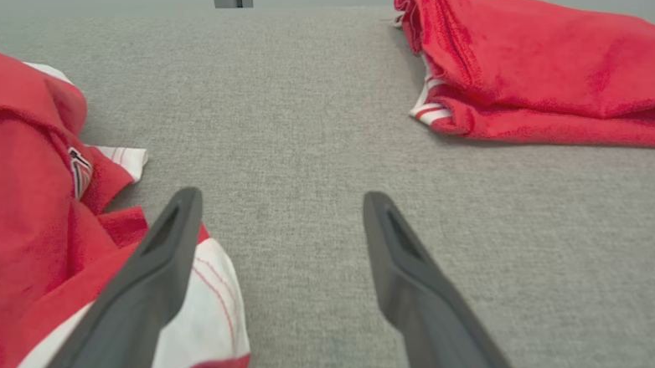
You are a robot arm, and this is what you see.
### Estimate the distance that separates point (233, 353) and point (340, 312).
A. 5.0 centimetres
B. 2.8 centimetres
A.

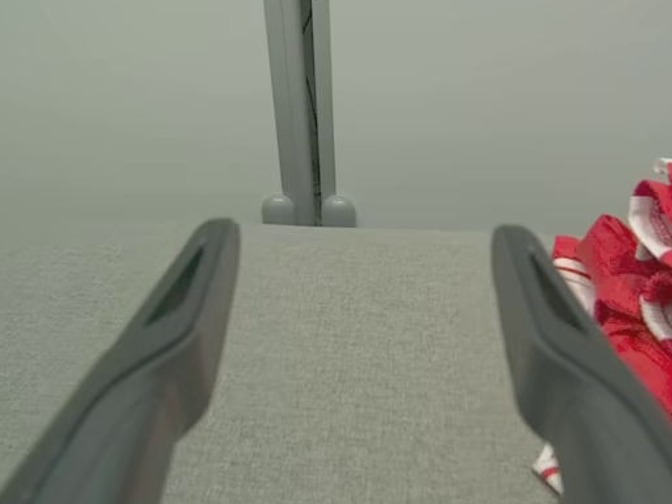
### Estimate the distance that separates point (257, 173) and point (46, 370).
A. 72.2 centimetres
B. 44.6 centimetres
B.

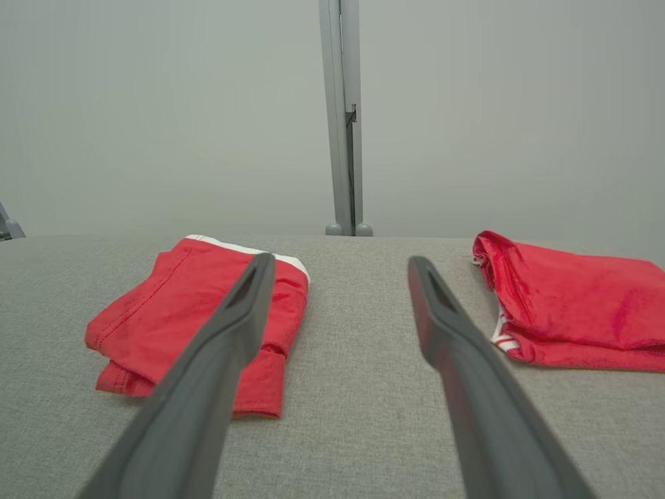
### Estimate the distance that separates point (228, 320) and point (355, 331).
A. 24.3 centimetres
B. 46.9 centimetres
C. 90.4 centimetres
A.

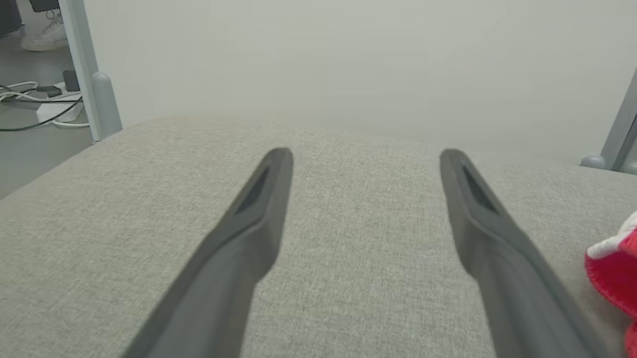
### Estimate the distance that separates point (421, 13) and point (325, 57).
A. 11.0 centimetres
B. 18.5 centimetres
B.

